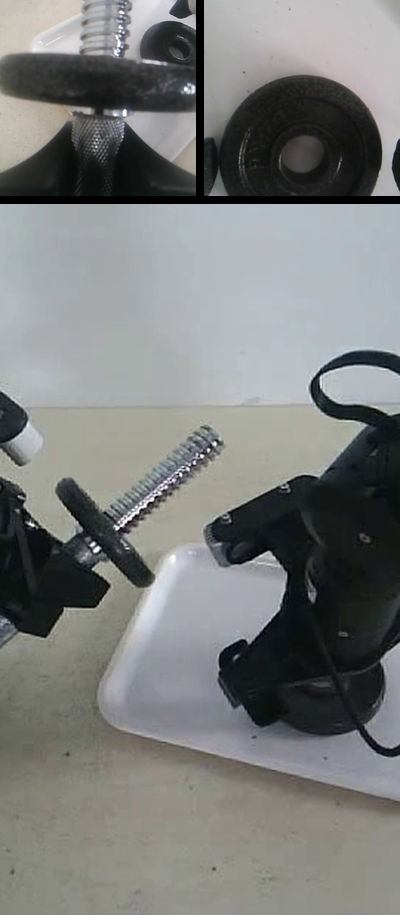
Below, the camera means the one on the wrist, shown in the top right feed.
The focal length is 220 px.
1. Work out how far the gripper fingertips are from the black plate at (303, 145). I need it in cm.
1.6cm
